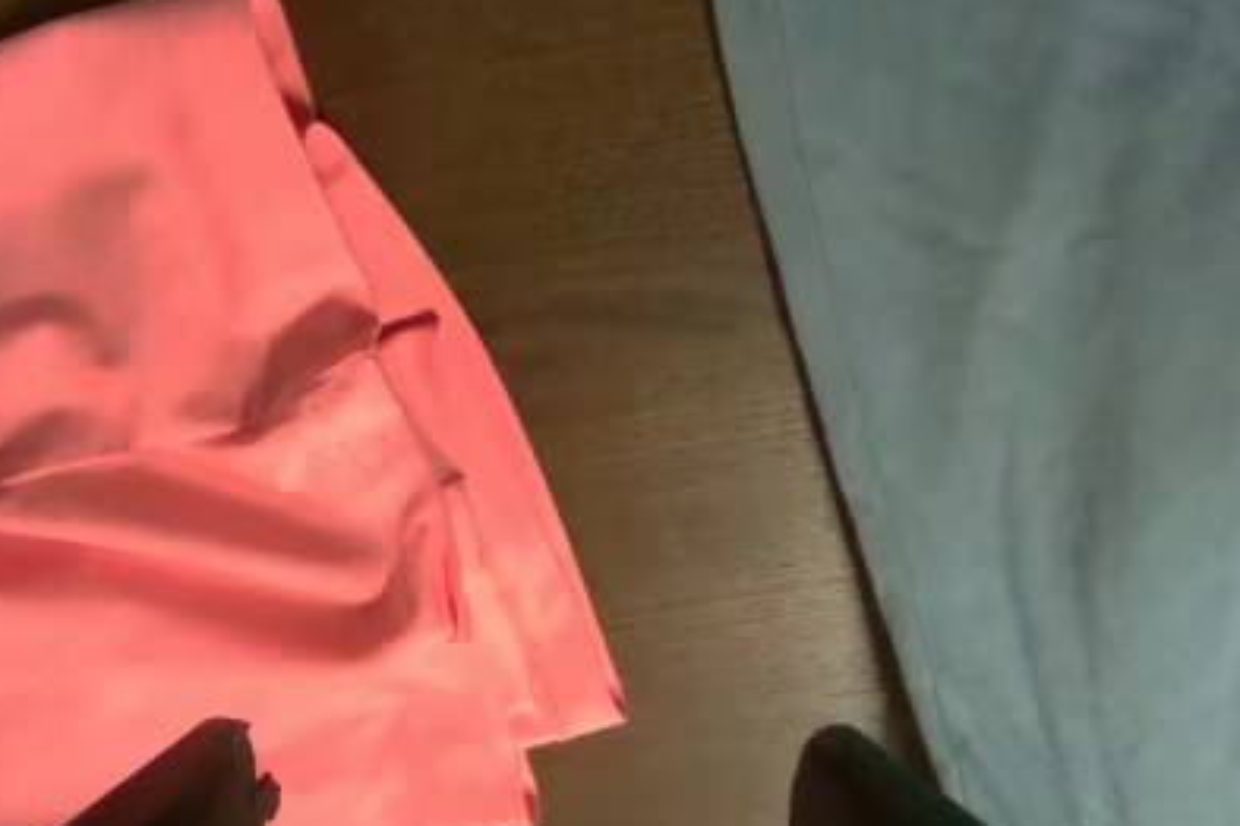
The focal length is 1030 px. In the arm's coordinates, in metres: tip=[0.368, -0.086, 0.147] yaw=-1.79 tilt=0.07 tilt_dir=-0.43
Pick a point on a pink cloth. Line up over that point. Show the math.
Pink cloth: pixel (33, 471)
Spot straight below the gripper: (519, 312)
Gap right in the image ≈ -0.118 m
Gap up in the image ≈ -0.039 m
Image right, in the arm's axes = (cos(yaw), sin(yaw)) = (cos(-1.79), sin(-1.79)) = (-0.217, -0.976)
Image up, in the arm's axes = (-sin(yaw), cos(yaw)) = (0.976, -0.217)
Move = gap right * image right + gap up * image up = -0.118 * (-0.217, -0.976) + (-0.039) * (0.976, -0.217) = (-0.012, 0.124) m
New position = tip + move = (0.368, -0.086) + (-0.012, 0.124) = (0.356, 0.038) m
Distance to move = sqrt((-0.012)^2 + 0.124^2) = 0.125 m
Lined up to begin with (within 0.02 m)? 0.125 >= 0.02, so no
